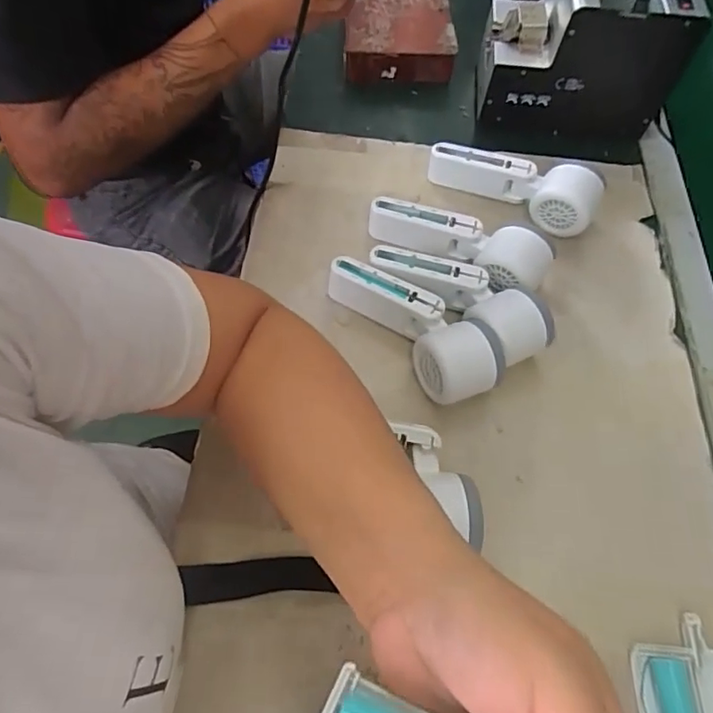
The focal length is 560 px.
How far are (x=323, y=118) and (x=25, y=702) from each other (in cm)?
62.3

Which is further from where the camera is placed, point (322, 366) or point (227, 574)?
point (227, 574)

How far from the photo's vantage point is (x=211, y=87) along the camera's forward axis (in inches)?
19.76

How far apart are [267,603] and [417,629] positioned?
8.26 inches

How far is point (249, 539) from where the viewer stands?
1.351ft

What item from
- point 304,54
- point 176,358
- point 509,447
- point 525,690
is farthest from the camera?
point 304,54

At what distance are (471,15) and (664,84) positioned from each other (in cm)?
35.7

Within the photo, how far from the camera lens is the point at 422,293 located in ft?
1.56

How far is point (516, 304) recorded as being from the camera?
45.9 centimetres

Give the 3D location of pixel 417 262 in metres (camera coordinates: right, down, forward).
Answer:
(0.053, -0.083, 0.489)

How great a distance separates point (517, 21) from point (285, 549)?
22.12 inches

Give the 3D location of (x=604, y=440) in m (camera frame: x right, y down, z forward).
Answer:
(0.192, 0.064, 0.454)

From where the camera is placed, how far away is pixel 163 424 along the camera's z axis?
25.33 inches

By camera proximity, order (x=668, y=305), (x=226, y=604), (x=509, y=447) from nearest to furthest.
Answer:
(x=226, y=604), (x=509, y=447), (x=668, y=305)

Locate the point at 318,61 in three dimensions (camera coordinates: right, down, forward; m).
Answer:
(-0.046, -0.352, 0.637)

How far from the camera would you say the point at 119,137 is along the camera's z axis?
49.2 centimetres

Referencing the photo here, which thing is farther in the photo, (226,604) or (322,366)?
(226,604)

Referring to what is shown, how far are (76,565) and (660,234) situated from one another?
57.5 cm

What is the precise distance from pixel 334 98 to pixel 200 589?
21.64 inches

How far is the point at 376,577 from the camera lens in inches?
8.91

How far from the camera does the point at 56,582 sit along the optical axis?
0.22 metres

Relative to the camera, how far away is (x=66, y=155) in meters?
0.49

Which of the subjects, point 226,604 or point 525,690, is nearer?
point 525,690
